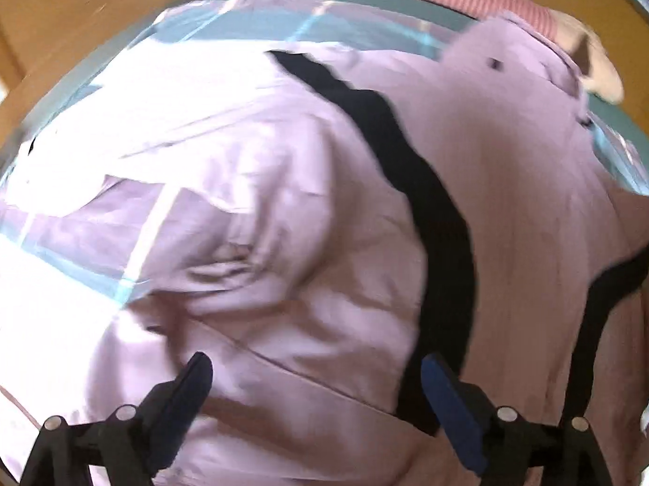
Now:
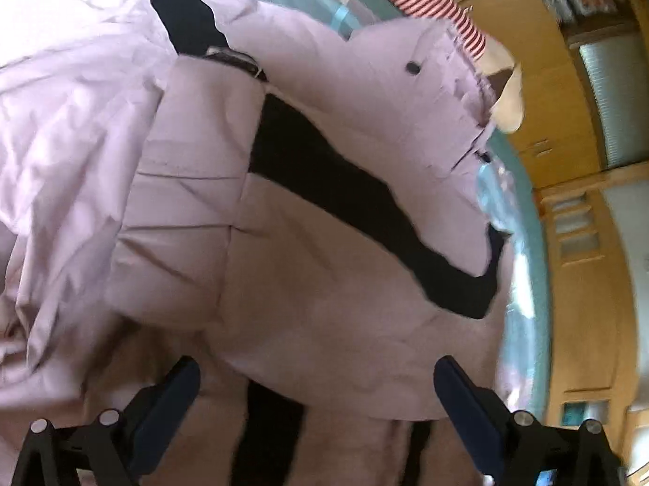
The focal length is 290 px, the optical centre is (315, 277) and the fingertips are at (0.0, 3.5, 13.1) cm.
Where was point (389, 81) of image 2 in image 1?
[484, 80]
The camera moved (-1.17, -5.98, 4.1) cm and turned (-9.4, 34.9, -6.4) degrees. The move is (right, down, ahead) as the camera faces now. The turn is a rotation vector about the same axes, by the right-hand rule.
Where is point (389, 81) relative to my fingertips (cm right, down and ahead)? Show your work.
Match in image 1: (484, 80)
Lens distortion: too large to triangulate
Estimated depth ≈ 23.9 cm
Right of the camera ≈ 7.6 cm
Down from the camera ≈ -20.0 cm
Offset = (right, down, depth) − fingertips = (7.6, -20.0, 23.9) − (0.0, 3.5, 13.1) = (7.6, -23.5, 10.8) cm
If I closed now, would that point be between the fingertips? no
